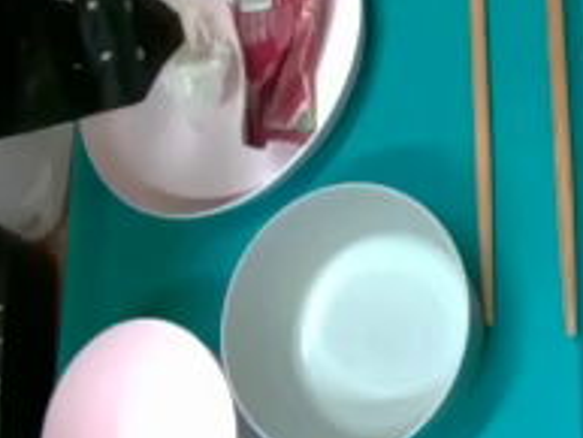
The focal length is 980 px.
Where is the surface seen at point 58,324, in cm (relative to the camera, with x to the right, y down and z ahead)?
(-13.1, 6.1, 56.5)

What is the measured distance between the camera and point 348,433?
43.1 centimetres

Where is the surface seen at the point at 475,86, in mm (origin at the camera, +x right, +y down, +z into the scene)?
(86, -61, 454)

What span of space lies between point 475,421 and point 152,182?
0.228 meters

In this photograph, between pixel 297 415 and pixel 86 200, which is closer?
pixel 297 415

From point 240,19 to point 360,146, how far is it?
10.2cm

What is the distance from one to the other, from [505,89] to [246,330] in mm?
162

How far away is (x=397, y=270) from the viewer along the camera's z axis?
0.448 meters

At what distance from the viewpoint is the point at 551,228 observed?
41.8cm

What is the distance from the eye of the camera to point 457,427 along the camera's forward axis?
419 mm

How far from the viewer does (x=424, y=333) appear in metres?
0.435

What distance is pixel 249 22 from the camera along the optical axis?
519 mm

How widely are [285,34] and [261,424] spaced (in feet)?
0.644

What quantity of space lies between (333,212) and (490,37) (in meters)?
0.112

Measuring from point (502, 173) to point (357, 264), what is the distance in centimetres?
7.9

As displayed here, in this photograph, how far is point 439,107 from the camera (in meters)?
0.465

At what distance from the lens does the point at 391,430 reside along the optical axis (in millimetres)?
424

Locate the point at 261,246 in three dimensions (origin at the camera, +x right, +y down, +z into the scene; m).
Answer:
(-0.013, 0.013, 0.448)

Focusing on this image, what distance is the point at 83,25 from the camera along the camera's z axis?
0.400 m
